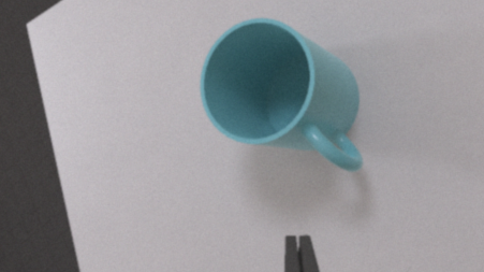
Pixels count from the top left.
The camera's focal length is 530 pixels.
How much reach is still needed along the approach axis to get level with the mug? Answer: 30.1 cm.
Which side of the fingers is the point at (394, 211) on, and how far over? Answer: 9.0 cm to the right.
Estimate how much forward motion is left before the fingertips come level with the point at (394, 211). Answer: 22.1 cm.
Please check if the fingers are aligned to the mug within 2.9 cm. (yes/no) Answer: No.
